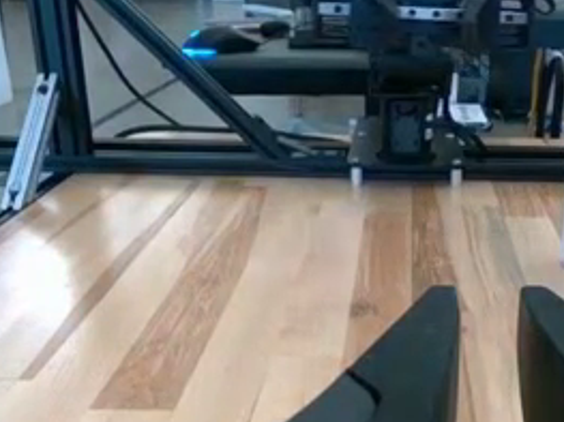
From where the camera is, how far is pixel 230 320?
0.494 m

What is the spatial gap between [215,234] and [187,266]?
0.065 meters

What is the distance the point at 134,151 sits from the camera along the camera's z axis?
2.774ft

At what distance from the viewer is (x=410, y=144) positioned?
2.453 feet

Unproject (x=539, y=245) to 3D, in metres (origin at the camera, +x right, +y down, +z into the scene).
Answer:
(0.223, 0.030, 0.578)

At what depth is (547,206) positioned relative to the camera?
65.7cm

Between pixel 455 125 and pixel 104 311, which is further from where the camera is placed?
pixel 455 125

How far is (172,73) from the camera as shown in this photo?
78.0cm

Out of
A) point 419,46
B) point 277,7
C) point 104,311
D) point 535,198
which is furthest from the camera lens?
point 277,7

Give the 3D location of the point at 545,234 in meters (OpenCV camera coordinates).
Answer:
(0.236, 0.022, 0.597)

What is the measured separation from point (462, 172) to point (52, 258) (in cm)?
40.8

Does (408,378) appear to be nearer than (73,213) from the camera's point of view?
Yes

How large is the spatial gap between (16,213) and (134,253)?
0.164 m

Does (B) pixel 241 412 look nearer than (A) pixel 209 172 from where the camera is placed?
Yes

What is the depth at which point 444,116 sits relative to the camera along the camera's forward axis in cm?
76.8

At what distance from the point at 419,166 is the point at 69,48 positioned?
0.383m

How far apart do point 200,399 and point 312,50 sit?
85.3cm

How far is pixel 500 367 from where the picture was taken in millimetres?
416

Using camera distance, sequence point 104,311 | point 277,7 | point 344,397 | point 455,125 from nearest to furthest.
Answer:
point 344,397, point 104,311, point 455,125, point 277,7

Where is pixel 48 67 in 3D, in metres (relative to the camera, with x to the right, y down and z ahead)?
(-0.234, -0.149, 0.776)

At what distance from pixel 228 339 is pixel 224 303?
0.168 ft

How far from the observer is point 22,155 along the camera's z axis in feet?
2.412

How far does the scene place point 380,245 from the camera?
59.6cm
